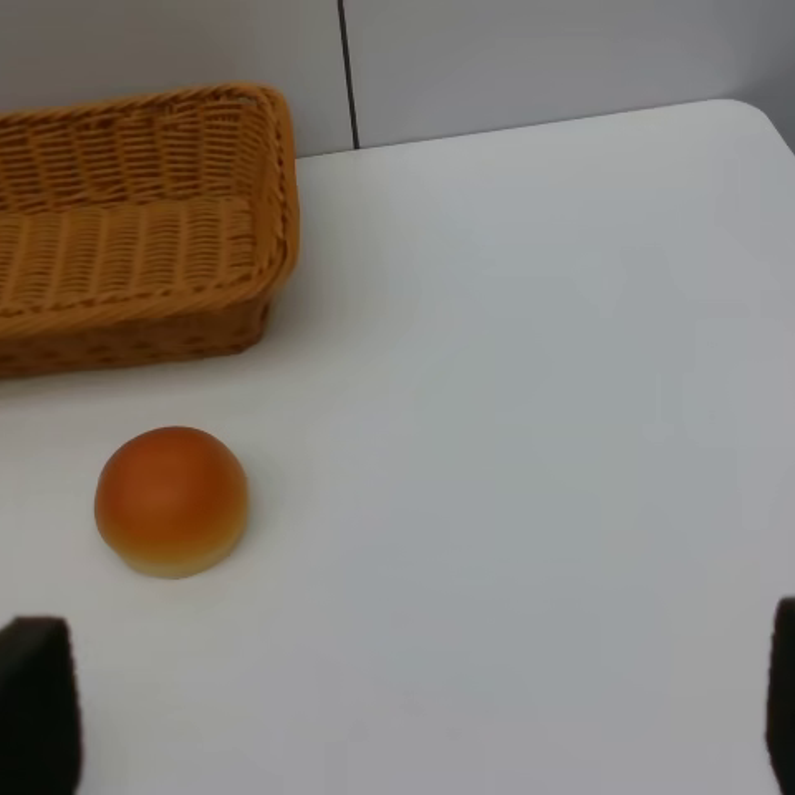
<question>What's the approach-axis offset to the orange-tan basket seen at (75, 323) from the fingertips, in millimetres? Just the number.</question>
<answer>357</answer>
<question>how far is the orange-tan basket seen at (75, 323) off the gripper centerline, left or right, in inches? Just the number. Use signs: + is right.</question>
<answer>-6</answer>
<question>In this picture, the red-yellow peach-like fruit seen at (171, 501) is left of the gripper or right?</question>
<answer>left</answer>
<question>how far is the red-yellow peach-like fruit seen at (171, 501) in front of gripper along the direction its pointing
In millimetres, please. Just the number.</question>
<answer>276</answer>
